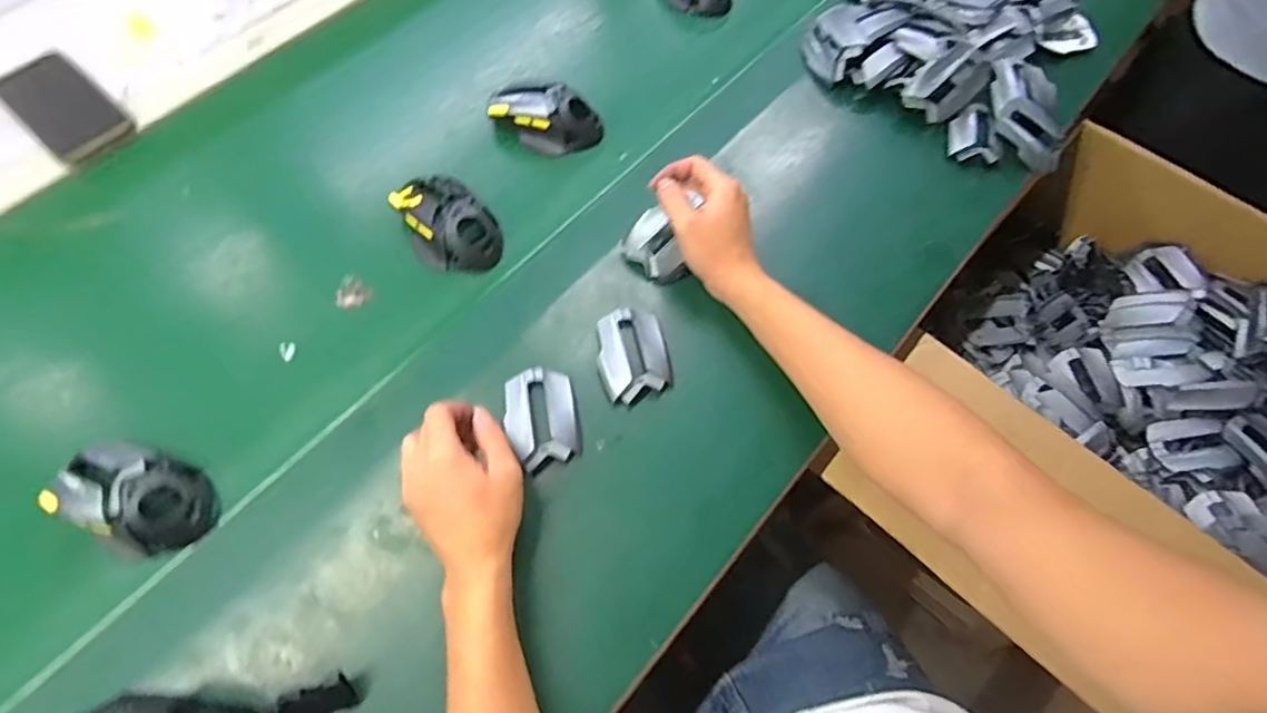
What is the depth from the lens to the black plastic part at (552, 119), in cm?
62.9
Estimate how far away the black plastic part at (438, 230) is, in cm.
57.6
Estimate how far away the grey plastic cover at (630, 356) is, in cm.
52.8
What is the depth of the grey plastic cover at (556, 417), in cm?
50.2
